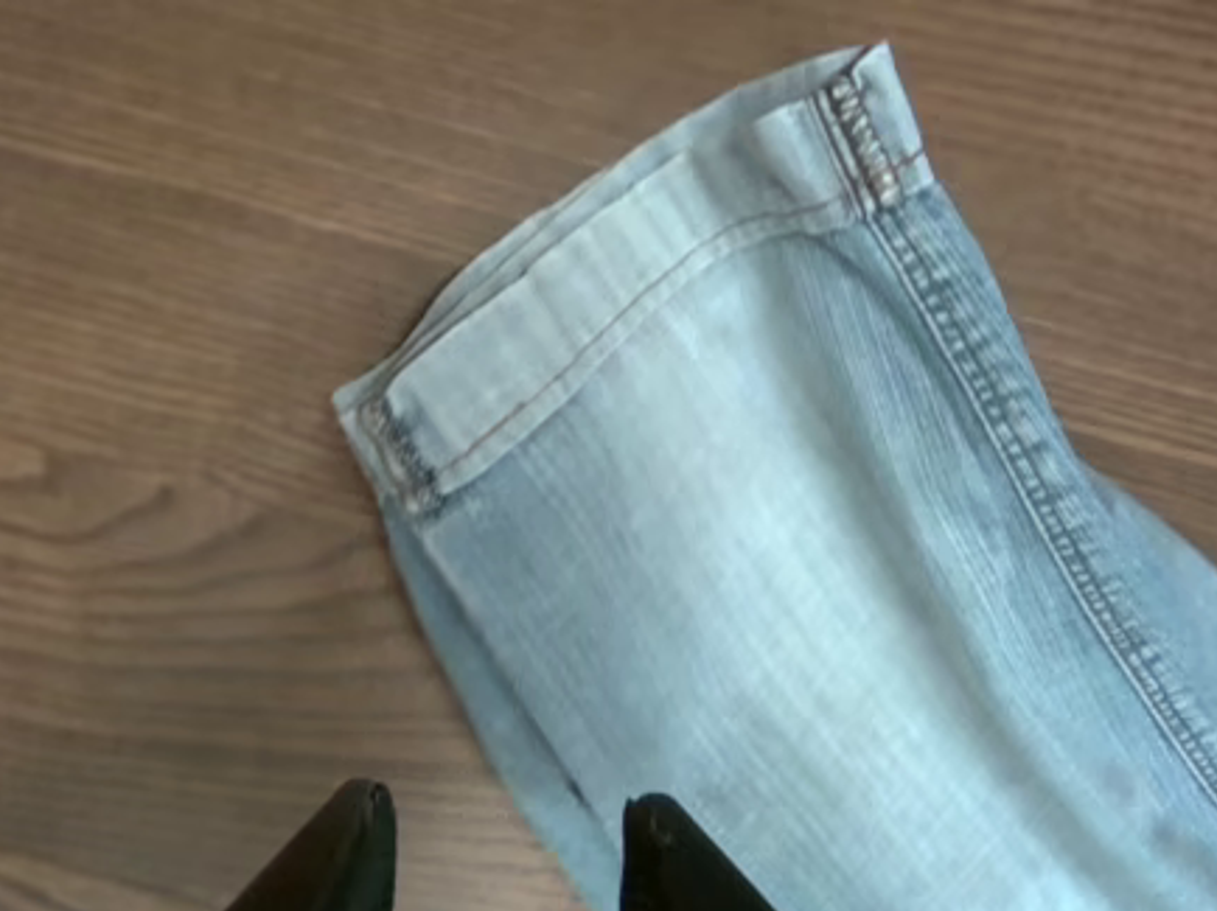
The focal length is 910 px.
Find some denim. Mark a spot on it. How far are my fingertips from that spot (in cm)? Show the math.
Where the fingertips would meet: pixel (506, 829), depth ≈ 9.5 cm
Denim: pixel (881, 562), depth ≈ 30.0 cm
Ahead = object depth - fingertip depth = 30.0 - 9.5 = 20.5 cm
Right of the fingertips ≈ 12.2 cm
Down from the fingertips ≈ -1.6 cm
Distance = sqrt(ahead^2 + right^2 + down^2) = sqrt(20.5^2 + 12.2^2 + (-1.6)^2) = 23.9 cm
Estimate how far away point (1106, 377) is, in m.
0.306
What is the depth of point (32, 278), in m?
0.279
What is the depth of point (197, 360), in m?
0.283
